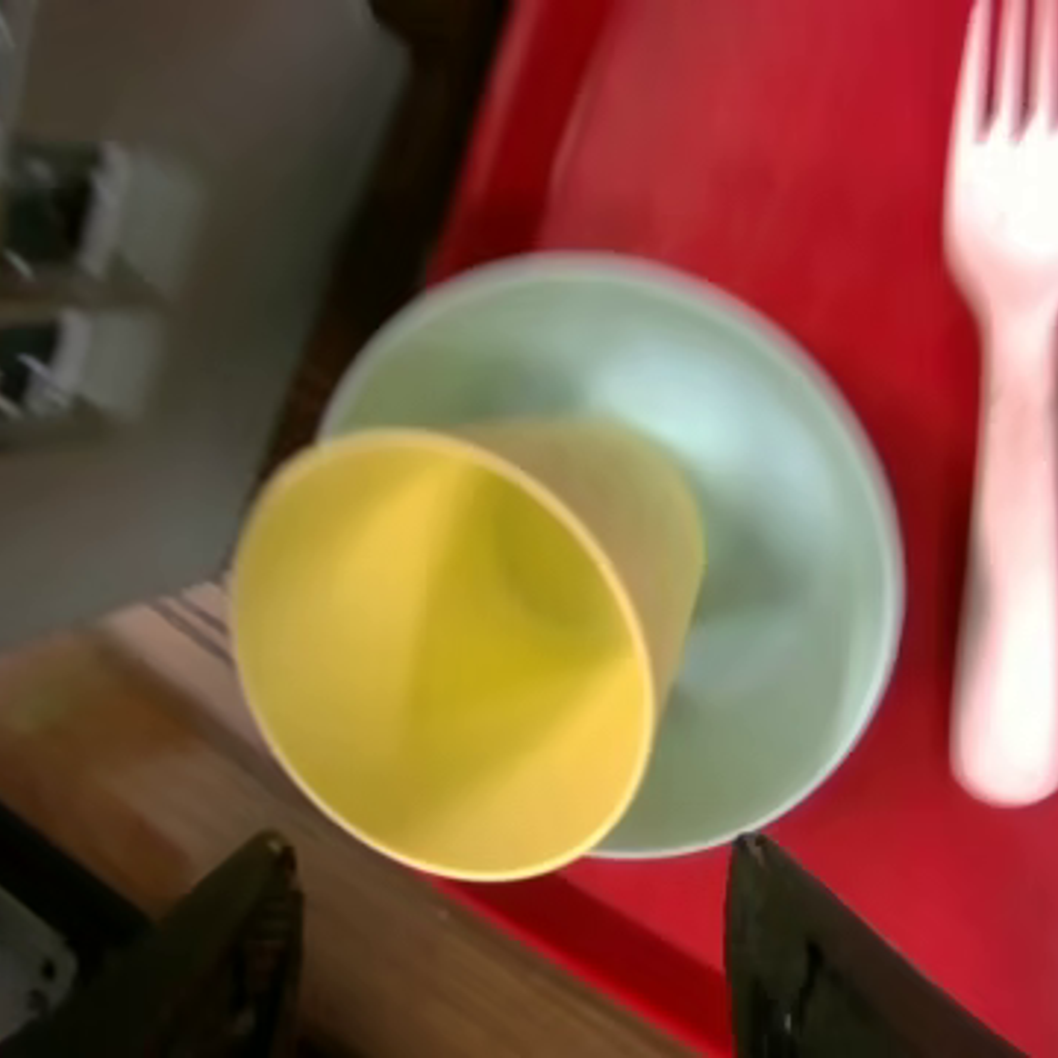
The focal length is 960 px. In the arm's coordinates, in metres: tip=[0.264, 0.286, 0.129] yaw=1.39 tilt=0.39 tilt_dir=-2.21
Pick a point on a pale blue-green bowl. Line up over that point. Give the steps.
Pale blue-green bowl: at (583, 336)
Where the gripper would land: (648, 657)
Gap right in the image ≈ -0.028 m
Gap up in the image ≈ 0.045 m
Image right, in the arm's axes = (cos(yaw), sin(yaw)) = (cos(1.39), sin(1.39)) = (0.180, 0.984)
Image up, in the arm's axes = (-sin(yaw), cos(yaw)) = (-0.984, 0.180)
Move = gap right · image right + gap up · image up = -0.028 · (0.180, 0.984) + 0.045 · (-0.984, 0.180) = (-0.049, -0.019) m
New position = tip + move = (0.264, 0.286) + (-0.049, -0.019) = (0.215, 0.267) m
Distance to move = √((-0.049)² + (-0.019)²) = 0.053 m
Already lined up (within 0.02 m)? 0.053 ≥ 0.02, so no
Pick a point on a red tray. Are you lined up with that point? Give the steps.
Red tray: at (712, 133)
Where the gripper would land: (648, 657)
Gap right in the image ≈ -0.008 m (measured in the arm's xy plane; from this camera angle, the point appears right of the landing spot)
Gap up in the image ≈ 0.086 m
Image right, in the arm's axes = (cos(yaw), sin(yaw)) = (cos(1.39), sin(1.39)) = (0.180, 0.984)
Image up, in the arm's axes = (-sin(yaw), cos(yaw)) = (-0.984, 0.180)
Move = gap right · image right + gap up · image up = -0.008 · (0.180, 0.984) + 0.086 · (-0.984, 0.180) = (-0.086, 0.008) m
New position = tip + move = (0.264, 0.286) + (-0.086, 0.008) = (0.178, 0.294) m
Distance to move = √((-0.086)² + 0.008²) = 0.086 m
Lined up (within 0.02 m)? 0.086 ≥ 0.02, so no
